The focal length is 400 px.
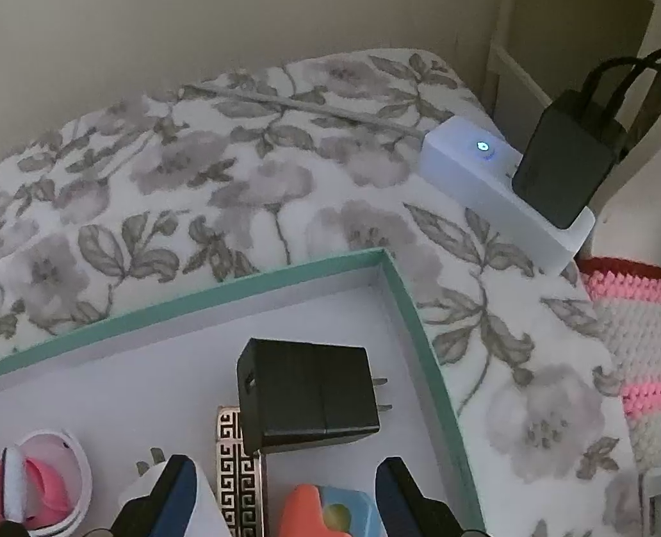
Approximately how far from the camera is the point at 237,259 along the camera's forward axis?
22.2cm

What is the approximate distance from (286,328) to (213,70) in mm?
321

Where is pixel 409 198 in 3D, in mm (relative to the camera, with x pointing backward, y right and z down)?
(-245, 50, -45)

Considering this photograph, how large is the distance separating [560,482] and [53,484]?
0.854 feet

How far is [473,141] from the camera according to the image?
0.775 ft

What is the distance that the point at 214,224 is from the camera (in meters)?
0.227

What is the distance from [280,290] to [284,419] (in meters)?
0.074

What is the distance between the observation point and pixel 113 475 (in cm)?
15.4

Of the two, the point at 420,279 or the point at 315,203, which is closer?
the point at 420,279

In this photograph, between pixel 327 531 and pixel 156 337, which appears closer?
pixel 327 531

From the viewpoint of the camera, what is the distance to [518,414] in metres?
0.173

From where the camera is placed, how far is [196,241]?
224mm

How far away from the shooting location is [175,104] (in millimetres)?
318

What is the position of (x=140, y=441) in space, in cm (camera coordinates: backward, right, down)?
(-16.4, -9.3, 8.3)

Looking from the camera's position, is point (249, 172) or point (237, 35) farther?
point (237, 35)

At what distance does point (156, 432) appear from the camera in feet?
0.546

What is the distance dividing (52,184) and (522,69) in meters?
0.462

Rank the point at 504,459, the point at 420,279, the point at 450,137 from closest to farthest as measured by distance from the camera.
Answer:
the point at 504,459 → the point at 420,279 → the point at 450,137

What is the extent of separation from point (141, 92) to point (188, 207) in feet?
0.633

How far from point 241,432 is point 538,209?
0.648 ft

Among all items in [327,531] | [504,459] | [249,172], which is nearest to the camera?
[327,531]

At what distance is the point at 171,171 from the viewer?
0.266 meters

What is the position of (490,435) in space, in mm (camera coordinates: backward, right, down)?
(-168, 80, 76)
